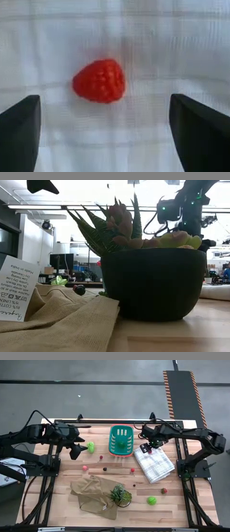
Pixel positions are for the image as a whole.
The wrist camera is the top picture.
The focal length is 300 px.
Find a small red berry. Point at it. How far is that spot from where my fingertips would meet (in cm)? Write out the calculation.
Where the fingertips would meet: pixel (110, 106), depth: about 10.9 cm
Small red berry: pixel (99, 81), depth: about 15.5 cm
Forward = object depth - fingertip depth = 15.5 - 10.9 = 4.6 cm
Right of the fingertips: about -0.1 cm
Down from the fingertips: about -0.5 cm
Straight-line distance = sqrt(forward^2 + right^2 + down^2) = sqrt(4.6^2 + (-0.1)^2 + (-0.5)^2) = 4.6 cm
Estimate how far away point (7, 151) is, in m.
0.071
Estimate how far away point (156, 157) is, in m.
0.177
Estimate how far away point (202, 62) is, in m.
0.160
